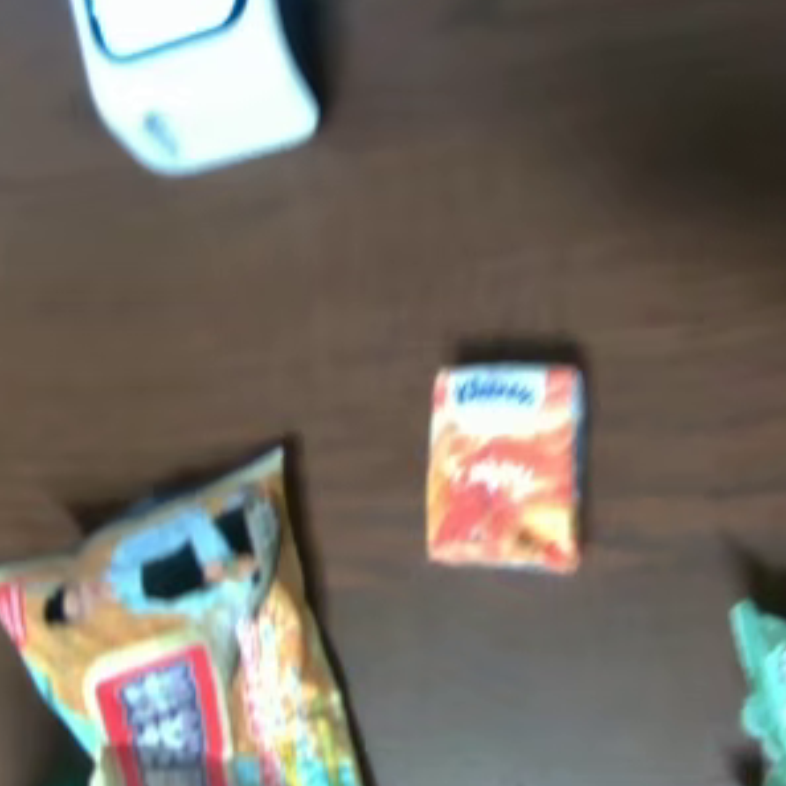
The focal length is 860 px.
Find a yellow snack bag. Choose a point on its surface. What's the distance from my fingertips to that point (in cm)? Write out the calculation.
Where the fingertips would meet: at (355, 692), depth ≈ 9.5 cm
Yellow snack bag: at (157, 620), depth ≈ 30.9 cm
Ahead = object depth − fingertip depth = 30.9 − 9.5 = 21.4 cm
Right of the fingertips ≈ -7.2 cm
Down from the fingertips ≈ 5.3 cm
Distance = √(ahead² + right² + down²) = √(21.4² + (-7.2)² + 5.3²) = 23.2 cm
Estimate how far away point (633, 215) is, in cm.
34.3
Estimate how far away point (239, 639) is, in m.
0.325
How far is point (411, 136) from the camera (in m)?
0.375
